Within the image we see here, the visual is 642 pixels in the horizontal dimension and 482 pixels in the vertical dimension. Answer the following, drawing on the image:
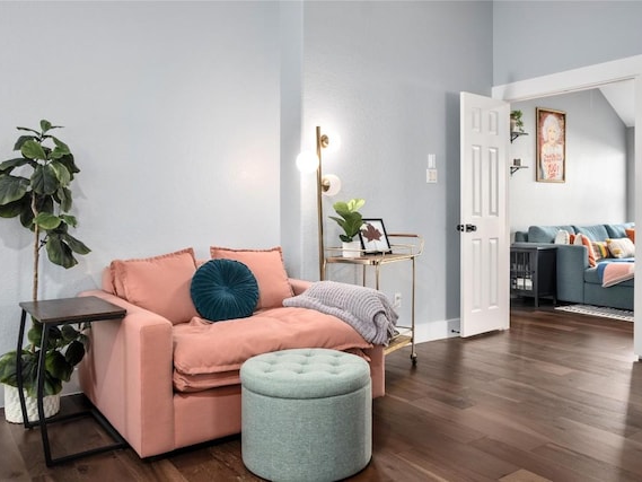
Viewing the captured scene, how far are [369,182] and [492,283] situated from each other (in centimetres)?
151

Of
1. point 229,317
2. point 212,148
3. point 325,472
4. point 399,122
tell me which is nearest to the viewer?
point 325,472

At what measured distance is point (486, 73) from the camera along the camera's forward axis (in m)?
4.91

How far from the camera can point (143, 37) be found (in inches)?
133

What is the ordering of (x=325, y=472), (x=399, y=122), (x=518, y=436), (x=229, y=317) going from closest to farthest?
(x=325, y=472)
(x=518, y=436)
(x=229, y=317)
(x=399, y=122)

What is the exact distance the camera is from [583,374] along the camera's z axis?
11.6 feet

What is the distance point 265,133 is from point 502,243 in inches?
91.3

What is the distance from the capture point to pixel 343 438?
2.14 meters

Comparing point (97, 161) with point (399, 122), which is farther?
point (399, 122)

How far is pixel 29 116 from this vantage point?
3.04 m

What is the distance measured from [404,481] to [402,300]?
7.43 feet

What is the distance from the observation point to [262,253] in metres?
3.56

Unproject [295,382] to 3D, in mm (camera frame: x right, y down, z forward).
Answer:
(-96, 523, 2113)

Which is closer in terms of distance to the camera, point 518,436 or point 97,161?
point 518,436

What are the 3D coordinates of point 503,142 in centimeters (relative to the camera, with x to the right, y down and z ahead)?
(157, -84, 486)

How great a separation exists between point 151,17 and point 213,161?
916 mm

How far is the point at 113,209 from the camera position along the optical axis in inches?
130

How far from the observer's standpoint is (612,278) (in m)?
5.83

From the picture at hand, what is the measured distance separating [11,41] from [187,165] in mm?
1114

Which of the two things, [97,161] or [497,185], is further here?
[497,185]

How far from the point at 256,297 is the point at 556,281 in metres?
4.42

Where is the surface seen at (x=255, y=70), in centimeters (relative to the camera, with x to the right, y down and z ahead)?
(-44, -114, 384)

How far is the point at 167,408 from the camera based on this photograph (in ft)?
7.73
